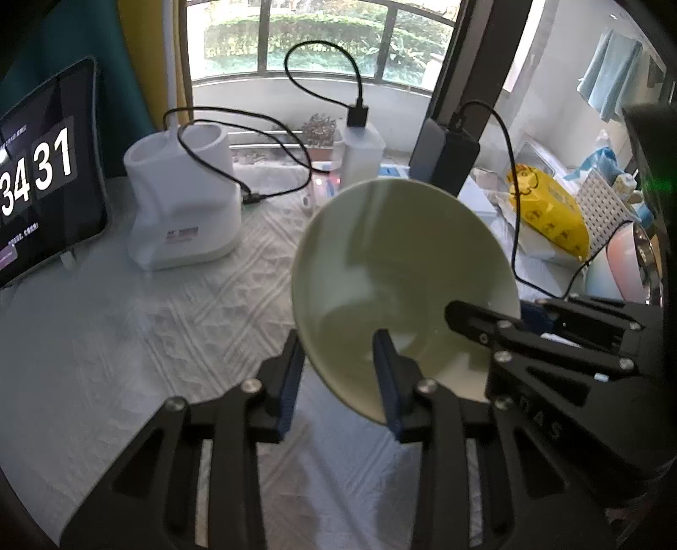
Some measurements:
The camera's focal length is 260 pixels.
**Estimate the camera's range to the surface at (335, 90). [centimetres] Leave out the unit.**
135.9

**Estimate the camera's range to the surface at (202, 99). [centimetres] Leave out the unit.**
121.4

**Estimate the camera's range to the surface at (149, 173). [centimetres] Leave out the unit.**
14.5

